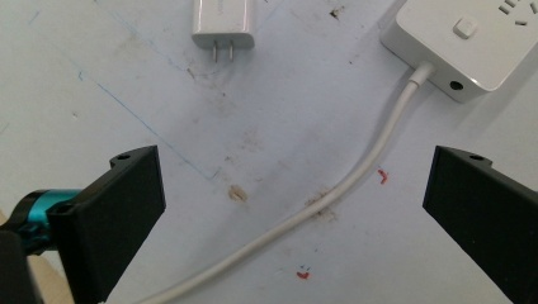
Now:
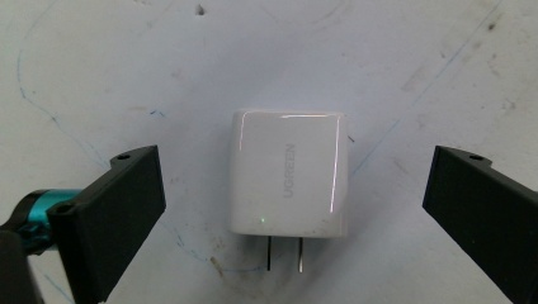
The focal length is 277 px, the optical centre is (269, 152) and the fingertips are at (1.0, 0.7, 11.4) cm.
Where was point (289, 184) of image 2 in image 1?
[220, 8]
